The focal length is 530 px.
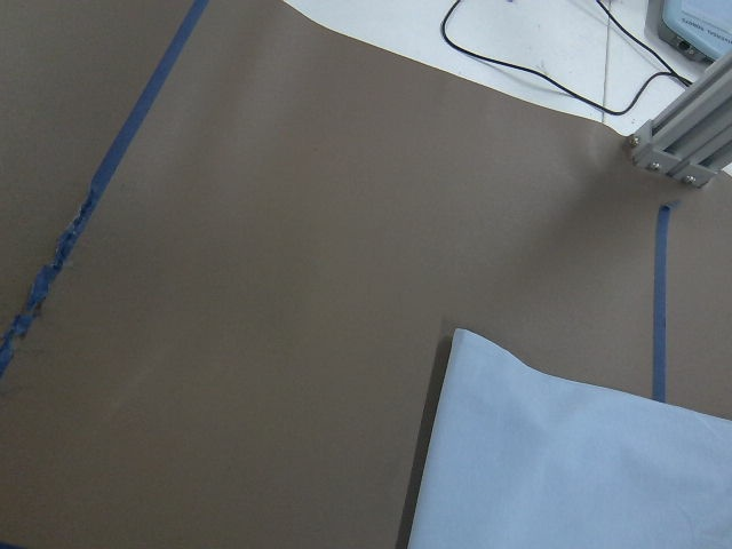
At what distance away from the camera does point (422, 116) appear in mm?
413

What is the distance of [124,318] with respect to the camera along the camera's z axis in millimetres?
307

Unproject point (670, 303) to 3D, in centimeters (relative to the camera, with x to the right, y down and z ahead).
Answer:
(22.7, 1.9, 39.7)

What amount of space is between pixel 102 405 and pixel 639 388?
1.112 feet

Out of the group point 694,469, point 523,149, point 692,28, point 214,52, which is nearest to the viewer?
point 694,469

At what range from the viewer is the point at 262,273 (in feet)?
1.102

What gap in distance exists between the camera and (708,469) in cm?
35.1

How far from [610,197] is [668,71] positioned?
0.363m

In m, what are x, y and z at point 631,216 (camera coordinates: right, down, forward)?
(0.210, -0.048, 0.420)

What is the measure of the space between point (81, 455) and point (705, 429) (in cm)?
39.0

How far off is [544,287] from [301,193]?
18.4 centimetres

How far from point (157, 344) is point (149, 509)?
0.087 meters

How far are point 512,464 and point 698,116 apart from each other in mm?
286

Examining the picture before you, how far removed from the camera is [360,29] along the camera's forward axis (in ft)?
1.900

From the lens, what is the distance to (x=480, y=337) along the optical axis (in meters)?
0.348

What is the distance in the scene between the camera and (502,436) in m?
0.327

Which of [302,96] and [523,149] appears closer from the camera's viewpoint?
[302,96]

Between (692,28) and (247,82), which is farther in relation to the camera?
(692,28)

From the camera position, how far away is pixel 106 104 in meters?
0.357

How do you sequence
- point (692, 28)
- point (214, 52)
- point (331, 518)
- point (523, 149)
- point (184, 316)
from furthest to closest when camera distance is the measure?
point (692, 28), point (523, 149), point (214, 52), point (184, 316), point (331, 518)

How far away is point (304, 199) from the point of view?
0.363 meters

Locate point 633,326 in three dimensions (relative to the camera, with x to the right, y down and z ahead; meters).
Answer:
(0.191, 0.035, 0.382)

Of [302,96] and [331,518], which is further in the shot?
[302,96]
